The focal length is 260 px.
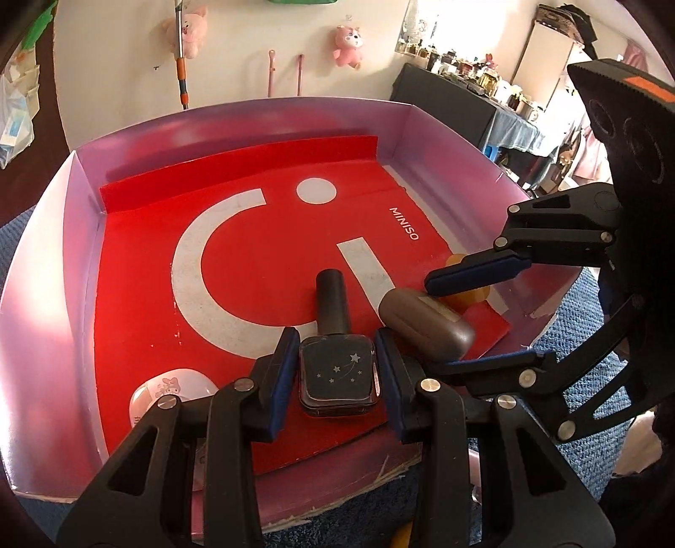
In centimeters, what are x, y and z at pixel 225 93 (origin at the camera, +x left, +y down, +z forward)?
(50.2, -80.7, 91.9)

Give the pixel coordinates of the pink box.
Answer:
(46, 261)

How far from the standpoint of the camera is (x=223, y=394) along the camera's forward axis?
6.9 centimetres

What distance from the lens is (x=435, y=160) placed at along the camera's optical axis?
222 mm

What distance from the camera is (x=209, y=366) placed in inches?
4.44

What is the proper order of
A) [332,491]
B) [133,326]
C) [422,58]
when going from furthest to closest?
[422,58]
[133,326]
[332,491]

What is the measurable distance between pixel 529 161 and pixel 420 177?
2.032 metres

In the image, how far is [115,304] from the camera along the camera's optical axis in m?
0.117

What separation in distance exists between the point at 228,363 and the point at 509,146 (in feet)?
5.062

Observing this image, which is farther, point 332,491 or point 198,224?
point 198,224

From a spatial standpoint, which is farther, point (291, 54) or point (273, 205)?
point (291, 54)

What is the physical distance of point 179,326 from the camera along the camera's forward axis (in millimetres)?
121

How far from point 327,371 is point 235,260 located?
92 mm

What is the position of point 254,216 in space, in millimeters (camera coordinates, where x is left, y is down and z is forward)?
(58, -38, 179)

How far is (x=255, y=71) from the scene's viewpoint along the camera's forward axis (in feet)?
2.935

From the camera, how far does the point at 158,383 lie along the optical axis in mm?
80

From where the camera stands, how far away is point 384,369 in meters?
0.095

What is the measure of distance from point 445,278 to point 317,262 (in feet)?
0.260
